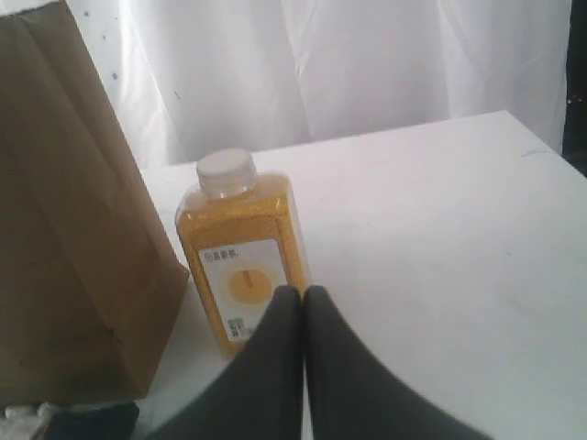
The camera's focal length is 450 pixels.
distance from the orange juice bottle at 239,243 to the spot at 78,302 (mm):
124
the spot at 299,154 range from camera (mm):
712
distance camera to the spot at 88,358 (mm):
353
Euclidean the spot at 88,358–the spot at 205,257 (mm):
125
the spot at 71,53 camera depth (mm):
322
camera-nearest of the spot at 127,256 and the spot at 78,302:
spot at 78,302
the orange juice bottle at 239,243 z distance from camera (mm):
329
the spot at 127,256 ↔ the spot at 571,304 distance (mm):
358
